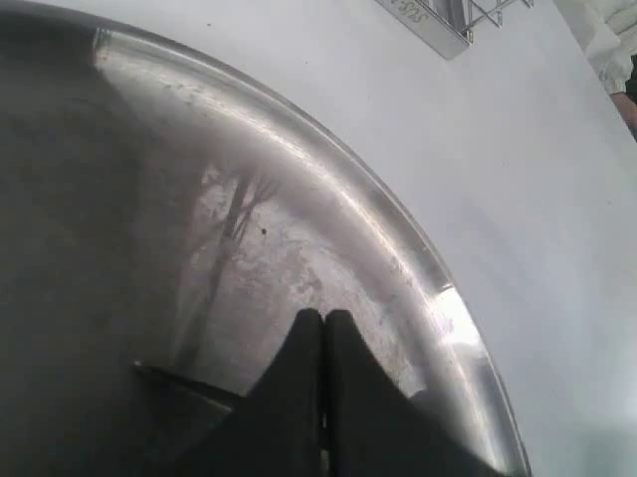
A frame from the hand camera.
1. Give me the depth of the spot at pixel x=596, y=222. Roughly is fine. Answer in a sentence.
The distance between the lens and the spot at pixel x=596, y=222 is 367 mm.
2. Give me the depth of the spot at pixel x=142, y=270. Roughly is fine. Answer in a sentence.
The distance between the lens and the spot at pixel x=142, y=270 is 126 mm.
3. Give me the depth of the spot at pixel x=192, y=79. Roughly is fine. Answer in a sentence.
The distance between the lens and the spot at pixel x=192, y=79 is 144 mm.
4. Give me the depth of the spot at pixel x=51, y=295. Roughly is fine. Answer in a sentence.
The distance between the lens and the spot at pixel x=51, y=295 is 112 mm.
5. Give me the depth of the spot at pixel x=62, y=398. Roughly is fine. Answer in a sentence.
The distance between the lens and the spot at pixel x=62, y=398 is 107 mm.
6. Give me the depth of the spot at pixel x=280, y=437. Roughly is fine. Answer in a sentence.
The distance between the lens and the spot at pixel x=280, y=437 is 68 mm.
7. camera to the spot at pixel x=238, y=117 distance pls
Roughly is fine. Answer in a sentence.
The depth of the spot at pixel x=238, y=117 is 152 mm.
